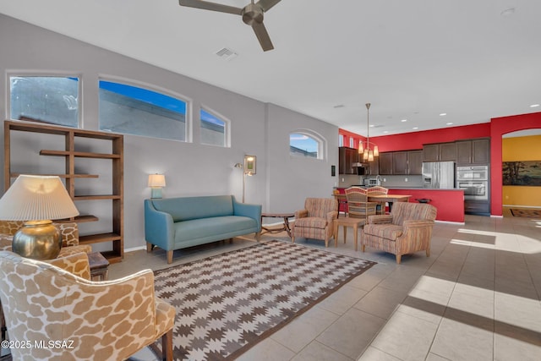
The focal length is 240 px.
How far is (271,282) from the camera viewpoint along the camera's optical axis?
278 centimetres

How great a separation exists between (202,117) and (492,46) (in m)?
4.89

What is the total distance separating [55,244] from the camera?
174cm

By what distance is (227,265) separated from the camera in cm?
334

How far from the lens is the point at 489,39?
10.8 feet

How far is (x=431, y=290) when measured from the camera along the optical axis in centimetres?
261

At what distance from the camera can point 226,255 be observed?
3.75 metres

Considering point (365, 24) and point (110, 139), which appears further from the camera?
point (110, 139)

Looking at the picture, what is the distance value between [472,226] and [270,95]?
5993mm

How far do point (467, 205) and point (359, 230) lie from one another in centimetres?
482

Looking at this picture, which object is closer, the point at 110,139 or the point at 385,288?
the point at 385,288

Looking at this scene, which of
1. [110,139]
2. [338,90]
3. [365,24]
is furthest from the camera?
[338,90]

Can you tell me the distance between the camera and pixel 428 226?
366 cm

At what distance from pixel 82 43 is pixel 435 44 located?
5060mm

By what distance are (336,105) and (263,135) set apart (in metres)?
2.06

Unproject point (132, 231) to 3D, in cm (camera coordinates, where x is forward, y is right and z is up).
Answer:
(399, -227, -83)

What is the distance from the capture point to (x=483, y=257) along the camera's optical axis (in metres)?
3.69

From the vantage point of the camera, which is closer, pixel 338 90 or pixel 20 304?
pixel 20 304

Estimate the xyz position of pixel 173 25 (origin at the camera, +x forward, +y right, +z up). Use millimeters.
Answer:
(3102, -1232, 1970)

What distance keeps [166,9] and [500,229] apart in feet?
25.6

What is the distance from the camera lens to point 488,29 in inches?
121

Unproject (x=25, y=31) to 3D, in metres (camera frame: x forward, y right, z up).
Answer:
(3.12, -3.14, 1.91)

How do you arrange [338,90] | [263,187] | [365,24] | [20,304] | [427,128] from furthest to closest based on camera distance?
[427,128] > [263,187] > [338,90] > [365,24] > [20,304]
